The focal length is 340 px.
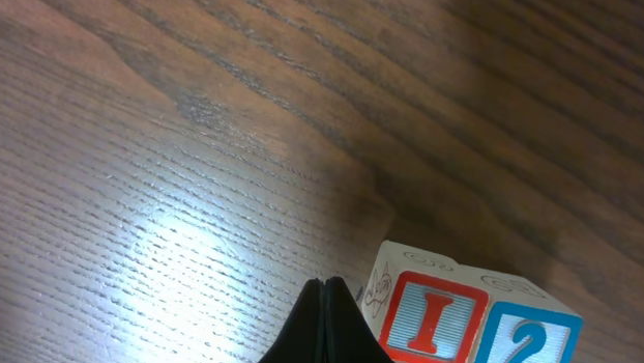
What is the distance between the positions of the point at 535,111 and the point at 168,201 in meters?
0.14

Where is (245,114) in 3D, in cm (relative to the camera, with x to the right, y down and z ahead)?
(-2.8, -2.5, 12.5)

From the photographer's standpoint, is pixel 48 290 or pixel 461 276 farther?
pixel 48 290

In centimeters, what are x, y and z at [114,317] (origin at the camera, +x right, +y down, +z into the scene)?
(-8.4, 5.5, 13.4)

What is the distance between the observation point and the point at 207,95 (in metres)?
0.12

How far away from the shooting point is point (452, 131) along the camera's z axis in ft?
0.42

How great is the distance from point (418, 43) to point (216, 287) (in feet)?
0.40

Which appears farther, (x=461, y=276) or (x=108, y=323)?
(x=108, y=323)

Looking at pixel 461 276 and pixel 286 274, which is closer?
pixel 461 276

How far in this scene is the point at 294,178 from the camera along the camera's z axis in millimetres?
128

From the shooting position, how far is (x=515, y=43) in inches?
4.85

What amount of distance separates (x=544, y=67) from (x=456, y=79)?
1.31 inches

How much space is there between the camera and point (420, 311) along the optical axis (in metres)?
0.10

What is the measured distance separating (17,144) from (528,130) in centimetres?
19.4

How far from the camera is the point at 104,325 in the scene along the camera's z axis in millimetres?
135

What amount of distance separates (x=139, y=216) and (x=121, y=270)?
23mm

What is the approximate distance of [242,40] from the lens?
12.2 centimetres

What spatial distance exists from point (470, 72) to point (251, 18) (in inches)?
3.26

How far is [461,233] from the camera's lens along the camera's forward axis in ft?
0.43

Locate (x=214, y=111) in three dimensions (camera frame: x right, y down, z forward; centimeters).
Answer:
(-4.0, -2.6, 12.5)

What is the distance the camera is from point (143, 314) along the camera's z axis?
134 mm
